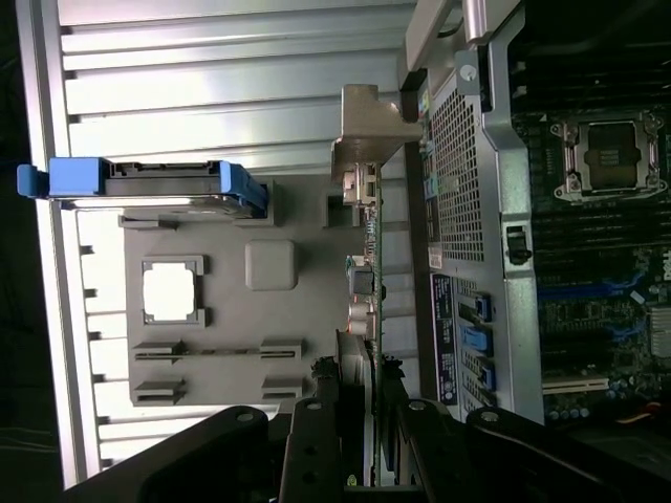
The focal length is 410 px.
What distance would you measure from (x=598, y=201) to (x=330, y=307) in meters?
0.26

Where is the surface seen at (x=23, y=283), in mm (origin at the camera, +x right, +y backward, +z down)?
(-935, -1228, 81)

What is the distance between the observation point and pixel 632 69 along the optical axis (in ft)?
1.17

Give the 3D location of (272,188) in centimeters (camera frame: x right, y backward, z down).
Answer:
(-5.0, -33.4, -5.5)

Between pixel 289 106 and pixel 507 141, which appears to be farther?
pixel 289 106

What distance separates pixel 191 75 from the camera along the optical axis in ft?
1.23

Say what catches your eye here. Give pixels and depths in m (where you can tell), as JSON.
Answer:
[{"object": "processor chip", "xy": [171, 291], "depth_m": 0.356}, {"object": "bare processor socket", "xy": [612, 155], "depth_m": 0.358}, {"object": "gpu", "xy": [369, 272]}, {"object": "grey holder tray", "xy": [303, 303], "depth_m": 0.376}, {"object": "hard drive", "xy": [157, 186], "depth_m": 0.222}, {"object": "open computer case", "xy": [462, 189], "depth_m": 0.266}]

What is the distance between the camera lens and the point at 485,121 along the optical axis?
22.5cm

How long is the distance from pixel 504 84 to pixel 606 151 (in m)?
0.20

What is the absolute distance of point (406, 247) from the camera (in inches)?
14.90

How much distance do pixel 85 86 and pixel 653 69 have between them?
50.8cm

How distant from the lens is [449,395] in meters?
0.37

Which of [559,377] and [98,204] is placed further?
[559,377]

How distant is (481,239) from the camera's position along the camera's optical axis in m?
0.24

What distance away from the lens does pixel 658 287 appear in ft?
1.20

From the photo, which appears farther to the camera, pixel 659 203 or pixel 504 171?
pixel 659 203

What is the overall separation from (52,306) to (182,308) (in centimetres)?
12.9

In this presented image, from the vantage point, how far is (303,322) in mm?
376
